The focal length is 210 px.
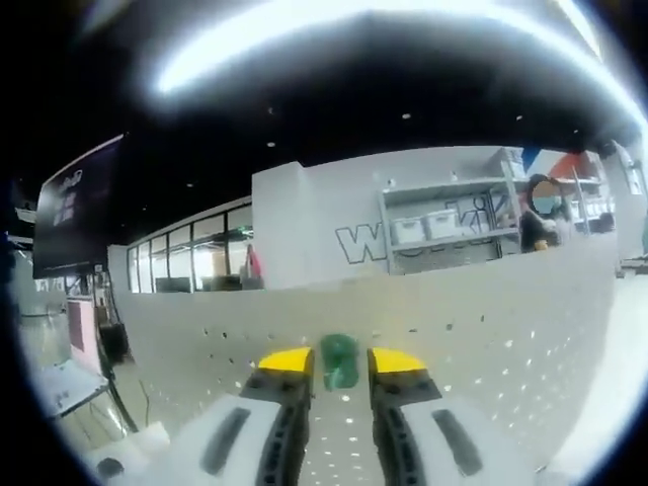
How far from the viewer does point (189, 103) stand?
137.2cm

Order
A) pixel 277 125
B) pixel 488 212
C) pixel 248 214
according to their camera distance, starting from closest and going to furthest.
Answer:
pixel 277 125, pixel 488 212, pixel 248 214

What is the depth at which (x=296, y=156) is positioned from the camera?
105.80 inches

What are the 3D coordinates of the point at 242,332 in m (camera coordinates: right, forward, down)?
(-0.077, 0.153, 0.068)

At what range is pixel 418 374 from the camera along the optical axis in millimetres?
77

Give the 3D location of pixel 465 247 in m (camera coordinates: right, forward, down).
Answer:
(1.598, 2.346, -0.014)

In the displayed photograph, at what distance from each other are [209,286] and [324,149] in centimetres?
321.9

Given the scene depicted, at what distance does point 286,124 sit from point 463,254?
2.607 meters

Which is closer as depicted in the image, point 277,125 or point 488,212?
point 277,125

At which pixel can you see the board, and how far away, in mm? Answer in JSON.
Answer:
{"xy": [486, 335], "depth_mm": 115}

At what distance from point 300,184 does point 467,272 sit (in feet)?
9.233

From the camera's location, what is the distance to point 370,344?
0.435ft

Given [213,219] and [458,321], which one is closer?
[458,321]

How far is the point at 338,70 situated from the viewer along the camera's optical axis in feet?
4.639

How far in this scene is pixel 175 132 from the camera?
1.650 meters

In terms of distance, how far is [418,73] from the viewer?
140.9 cm

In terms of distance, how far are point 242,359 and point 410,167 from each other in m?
2.896

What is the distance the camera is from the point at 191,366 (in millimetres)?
168
